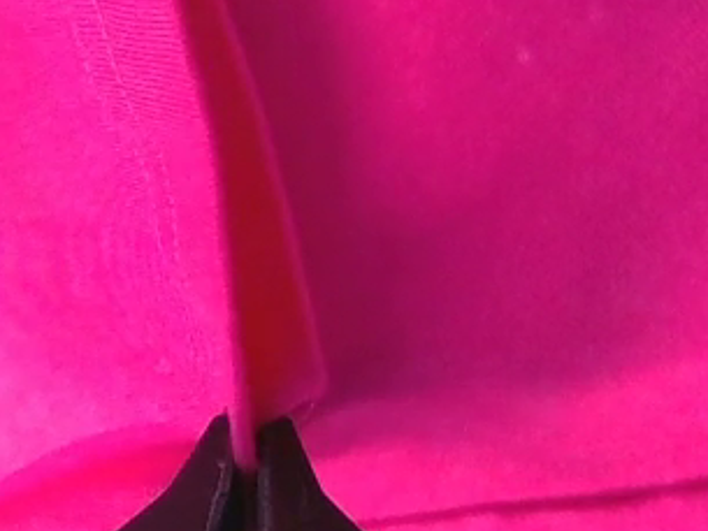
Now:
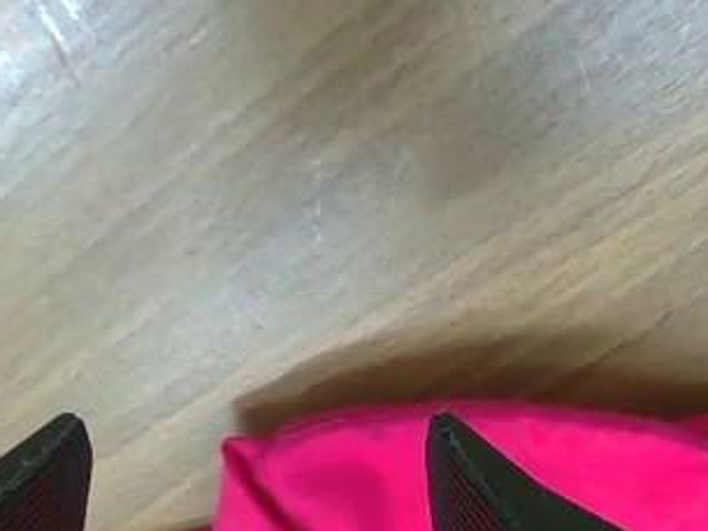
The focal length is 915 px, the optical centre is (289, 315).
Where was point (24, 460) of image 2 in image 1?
on the gripper
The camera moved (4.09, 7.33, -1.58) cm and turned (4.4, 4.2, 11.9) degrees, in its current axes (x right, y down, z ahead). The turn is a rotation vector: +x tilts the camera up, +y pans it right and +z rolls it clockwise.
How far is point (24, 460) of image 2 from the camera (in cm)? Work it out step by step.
In image 1: it moves with the camera, so can't triangulate
Depth by eye ≈ 12.4 cm
